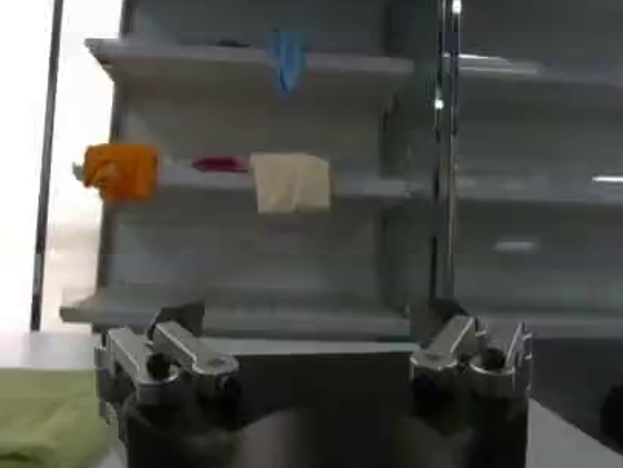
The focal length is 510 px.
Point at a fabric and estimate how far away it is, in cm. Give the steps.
Pixel: (293, 179)
Edges: (256, 184), (330, 181)
Size in the image = sqrt((330 - 256)^2 + (184 - 181)^2) = 74 px
Real size: about 19.1 cm
Depth = focal length * real size / size in the image = 510 * 19.1 / 74 = 131.6 cm
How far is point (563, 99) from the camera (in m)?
1.551
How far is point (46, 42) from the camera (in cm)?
190.8
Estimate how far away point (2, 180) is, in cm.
187.8
